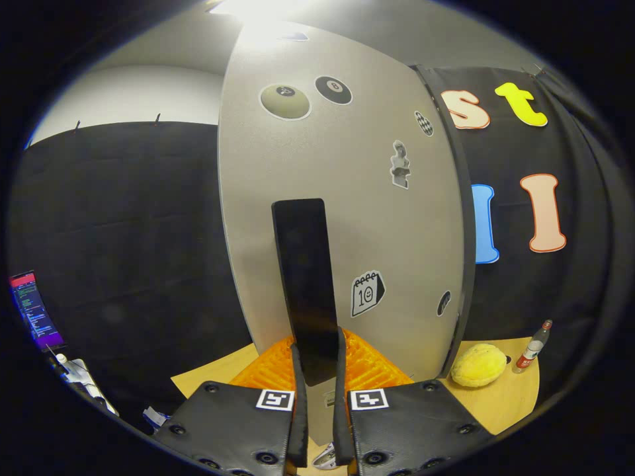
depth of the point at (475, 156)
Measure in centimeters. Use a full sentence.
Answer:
Seen from the camera, the point at (475, 156) lies at a depth of 57.9 centimeters.
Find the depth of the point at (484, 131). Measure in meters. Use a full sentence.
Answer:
In this image, the depth of the point at (484, 131) is roughly 0.529 meters.
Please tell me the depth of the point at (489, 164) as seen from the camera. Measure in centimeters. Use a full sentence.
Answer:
The z-distance from the camera to the point at (489, 164) is 54.8 centimeters.
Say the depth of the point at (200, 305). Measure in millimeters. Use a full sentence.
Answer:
Seen from the camera, the point at (200, 305) lies at a depth of 940 millimeters.
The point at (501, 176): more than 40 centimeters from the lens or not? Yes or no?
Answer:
Yes
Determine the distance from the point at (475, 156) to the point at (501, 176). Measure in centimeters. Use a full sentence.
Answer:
The straight-line distance between the point at (475, 156) and the point at (501, 176) is 12.7 centimeters.
